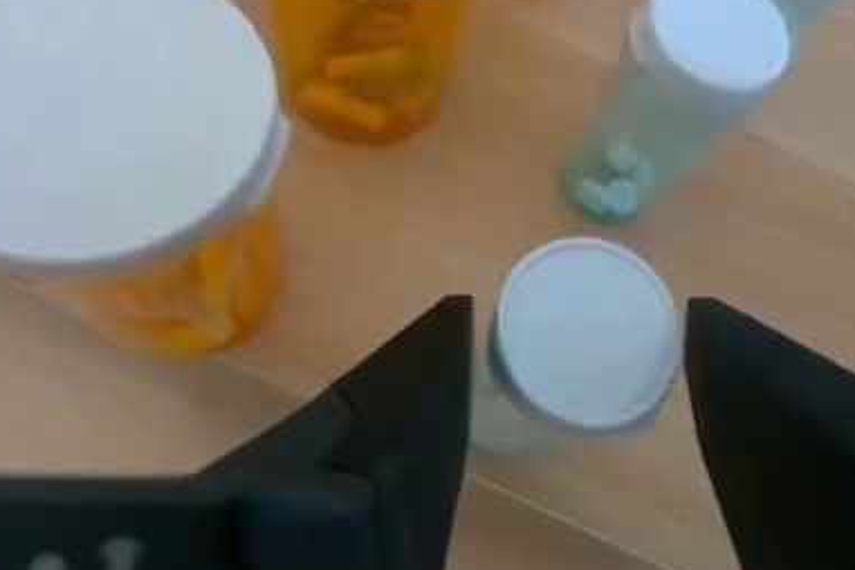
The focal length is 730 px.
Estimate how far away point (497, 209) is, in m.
0.171
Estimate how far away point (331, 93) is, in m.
0.152
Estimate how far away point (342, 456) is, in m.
0.062
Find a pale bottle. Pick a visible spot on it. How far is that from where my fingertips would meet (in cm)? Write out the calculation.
Where the fingertips would meet: pixel (578, 331), depth ≈ 10.9 cm
Pale bottle: pixel (580, 337), depth ≈ 10.3 cm
Forward = object depth - fingertip depth = 10.3 - 10.9 = -0.6 cm
Right of the fingertips ≈ 0.0 cm
Down from the fingertips ≈ 0.0 cm
Straight-line distance = √(forward² + right² + down²) = √((-0.6)² + 0.0² + 0.0²) = 0.6 cm
